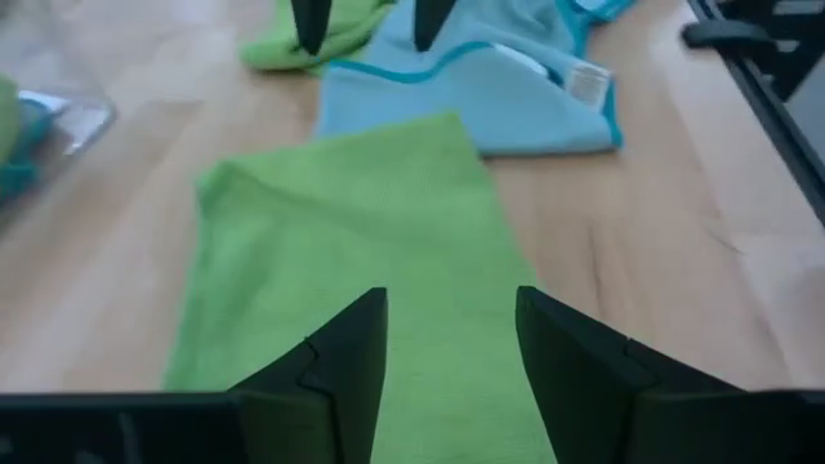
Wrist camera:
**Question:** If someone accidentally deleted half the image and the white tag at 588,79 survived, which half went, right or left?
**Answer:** left

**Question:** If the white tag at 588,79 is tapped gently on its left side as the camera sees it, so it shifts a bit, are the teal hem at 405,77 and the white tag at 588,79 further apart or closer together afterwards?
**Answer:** further apart

